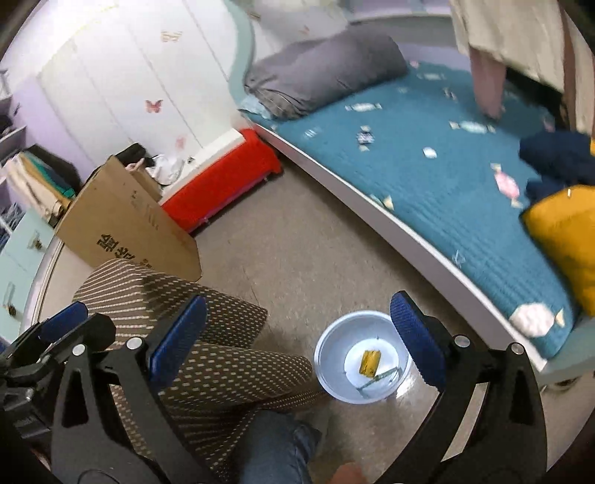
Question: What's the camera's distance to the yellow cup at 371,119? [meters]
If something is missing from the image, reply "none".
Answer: none

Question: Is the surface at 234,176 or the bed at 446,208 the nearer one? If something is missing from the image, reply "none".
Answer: bed at 446,208

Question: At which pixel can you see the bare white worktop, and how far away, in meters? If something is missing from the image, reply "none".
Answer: none

